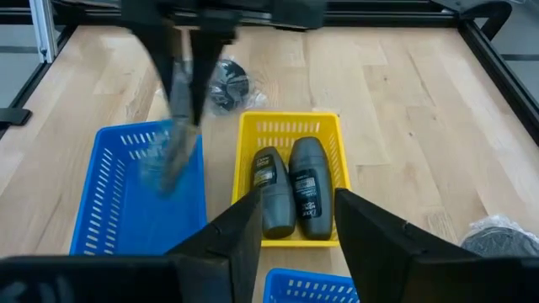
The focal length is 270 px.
in the photo, which way should the gripper shift sideways to get out of the way of the yellow basket at 270,129?
Answer: right
Would you say the gripper sits to the left of the dark grey bottle at 307,164?
Answer: Yes
Moving 9 centimetres along the pointing direction, do the gripper's fingertips overshoot the yellow basket at 270,129?
Answer: No
